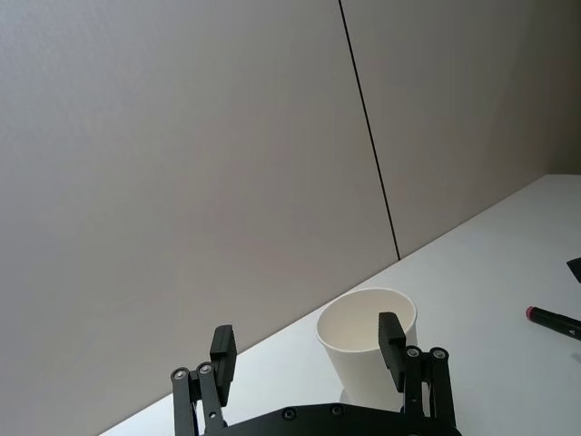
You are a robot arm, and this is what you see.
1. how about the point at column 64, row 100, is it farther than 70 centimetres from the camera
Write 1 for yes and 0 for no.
0
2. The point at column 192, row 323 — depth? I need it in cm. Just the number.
45.1
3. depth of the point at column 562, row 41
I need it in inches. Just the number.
27.8
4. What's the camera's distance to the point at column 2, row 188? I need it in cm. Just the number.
34.4
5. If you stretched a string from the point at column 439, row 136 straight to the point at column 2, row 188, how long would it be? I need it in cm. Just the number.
60.2
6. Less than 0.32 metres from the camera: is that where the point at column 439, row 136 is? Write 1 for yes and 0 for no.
0
